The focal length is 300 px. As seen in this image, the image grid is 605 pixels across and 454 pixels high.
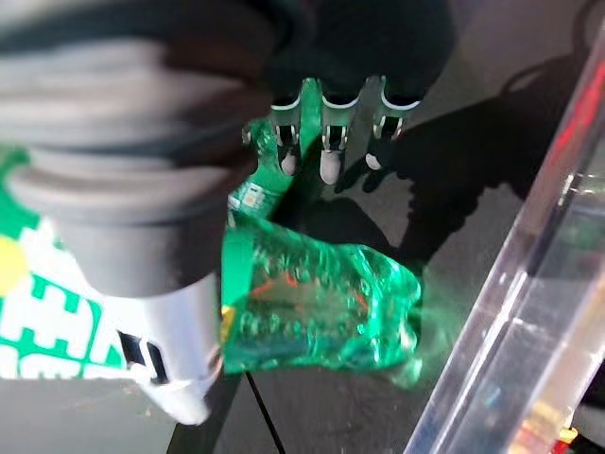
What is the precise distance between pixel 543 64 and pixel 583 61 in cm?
1.7

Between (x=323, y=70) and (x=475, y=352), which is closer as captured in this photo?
(x=323, y=70)

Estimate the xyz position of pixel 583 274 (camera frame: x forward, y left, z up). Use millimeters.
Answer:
(113, -113, -13)

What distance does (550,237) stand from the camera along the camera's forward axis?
12.6 centimetres

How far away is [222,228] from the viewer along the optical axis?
6.6 centimetres

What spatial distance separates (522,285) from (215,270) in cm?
13.3

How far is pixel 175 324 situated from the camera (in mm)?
69

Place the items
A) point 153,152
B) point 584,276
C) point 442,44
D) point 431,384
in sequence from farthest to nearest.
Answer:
point 431,384, point 584,276, point 442,44, point 153,152

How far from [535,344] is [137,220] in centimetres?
15.0

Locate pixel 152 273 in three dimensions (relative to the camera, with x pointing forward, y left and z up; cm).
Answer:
(6.0, 2.7, -0.6)

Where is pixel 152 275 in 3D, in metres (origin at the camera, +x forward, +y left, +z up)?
(0.060, 0.027, -0.007)

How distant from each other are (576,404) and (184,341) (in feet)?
0.457

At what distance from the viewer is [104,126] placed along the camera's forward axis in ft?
0.140

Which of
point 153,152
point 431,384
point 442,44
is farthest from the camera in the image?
point 431,384

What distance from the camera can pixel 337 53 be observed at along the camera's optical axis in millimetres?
74

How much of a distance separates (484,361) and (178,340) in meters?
0.134

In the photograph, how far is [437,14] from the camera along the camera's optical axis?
68 mm

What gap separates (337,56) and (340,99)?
62 mm

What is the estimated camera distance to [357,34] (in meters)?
0.069

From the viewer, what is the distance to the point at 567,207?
0.123 m

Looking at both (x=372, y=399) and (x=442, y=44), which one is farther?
(x=372, y=399)

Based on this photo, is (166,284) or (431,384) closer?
(166,284)

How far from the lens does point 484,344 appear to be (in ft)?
0.445
